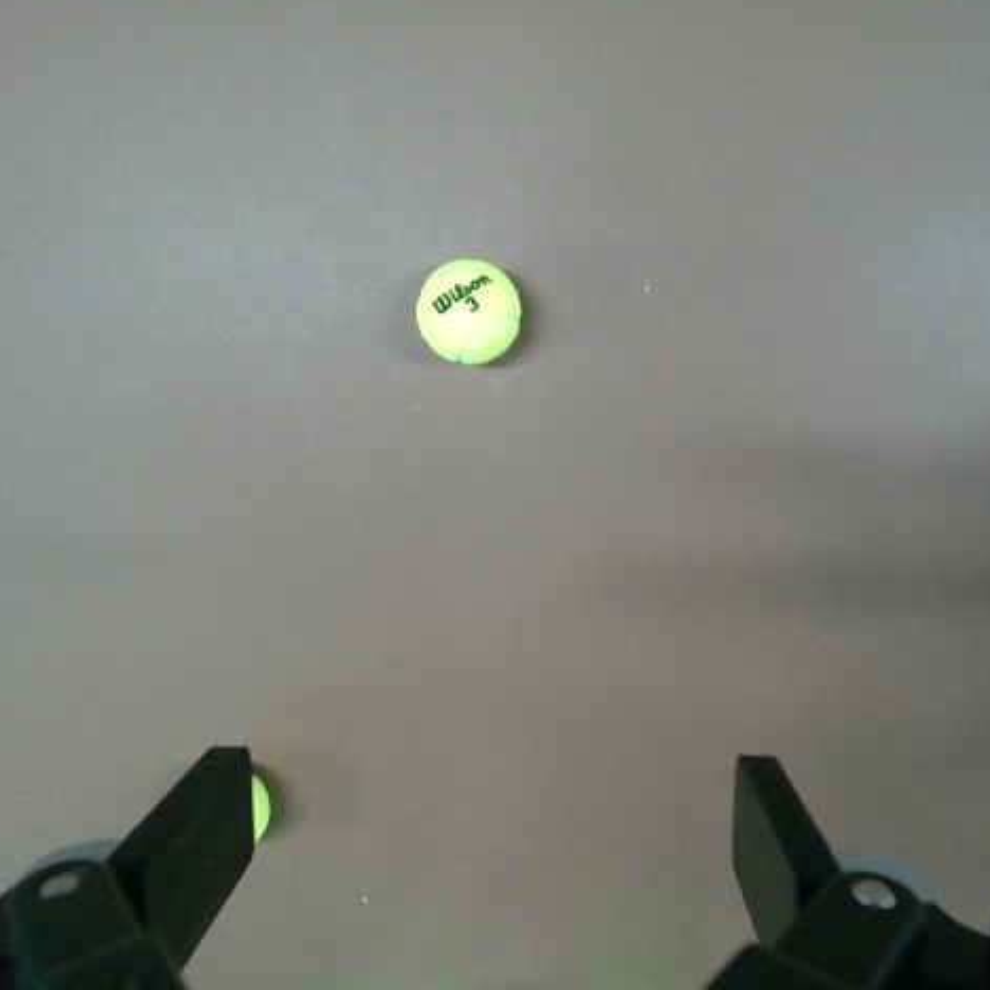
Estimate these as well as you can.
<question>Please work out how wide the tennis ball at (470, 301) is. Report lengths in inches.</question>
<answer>about 2.6 in</answer>
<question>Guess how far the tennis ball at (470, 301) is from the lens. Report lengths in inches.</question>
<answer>about 20.4 in</answer>
